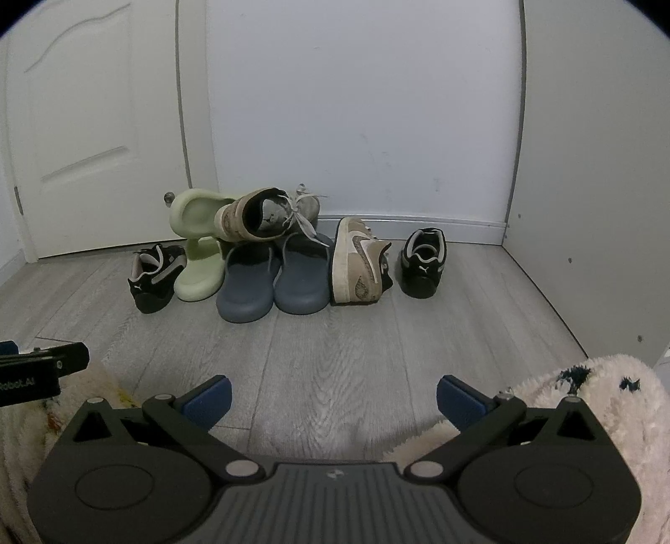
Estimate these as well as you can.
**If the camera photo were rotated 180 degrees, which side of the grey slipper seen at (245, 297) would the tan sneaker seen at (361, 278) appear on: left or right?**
left

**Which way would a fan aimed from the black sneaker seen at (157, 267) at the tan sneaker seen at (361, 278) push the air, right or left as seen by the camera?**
right

